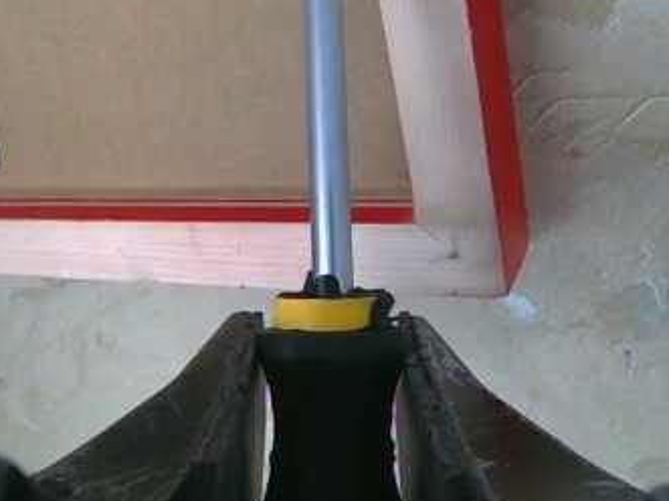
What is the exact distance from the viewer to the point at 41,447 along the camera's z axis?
291 mm

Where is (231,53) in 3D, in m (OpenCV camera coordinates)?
(-0.021, -0.040, 0.175)

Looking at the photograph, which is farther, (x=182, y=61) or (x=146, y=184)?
(x=146, y=184)

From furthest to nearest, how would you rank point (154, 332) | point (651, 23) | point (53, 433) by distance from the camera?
point (53, 433), point (154, 332), point (651, 23)

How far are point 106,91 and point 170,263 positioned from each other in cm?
4.1

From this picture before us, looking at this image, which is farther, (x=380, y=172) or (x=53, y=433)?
(x=53, y=433)

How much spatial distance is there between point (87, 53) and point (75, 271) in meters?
0.053

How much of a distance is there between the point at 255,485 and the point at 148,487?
1.27 inches

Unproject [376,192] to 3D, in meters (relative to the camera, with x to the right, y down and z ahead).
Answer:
(0.009, -0.012, 0.182)

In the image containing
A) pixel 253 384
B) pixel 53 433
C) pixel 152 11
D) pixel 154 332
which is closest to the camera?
pixel 253 384

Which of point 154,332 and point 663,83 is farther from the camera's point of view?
point 154,332

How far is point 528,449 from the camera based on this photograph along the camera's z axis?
3.49 inches

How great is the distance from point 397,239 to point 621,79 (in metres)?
0.052

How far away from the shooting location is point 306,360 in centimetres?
11.8

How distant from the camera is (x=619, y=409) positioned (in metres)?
0.192

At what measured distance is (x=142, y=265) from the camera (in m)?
0.201

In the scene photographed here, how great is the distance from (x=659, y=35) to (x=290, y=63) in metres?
0.069

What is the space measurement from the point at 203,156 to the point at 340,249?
0.253 feet

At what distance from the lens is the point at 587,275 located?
0.587 feet

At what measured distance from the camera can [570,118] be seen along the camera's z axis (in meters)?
0.163

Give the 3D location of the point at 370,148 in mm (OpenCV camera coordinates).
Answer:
(7, -21, 179)

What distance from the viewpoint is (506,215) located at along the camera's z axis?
16.7 centimetres

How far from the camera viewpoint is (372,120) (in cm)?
17.7
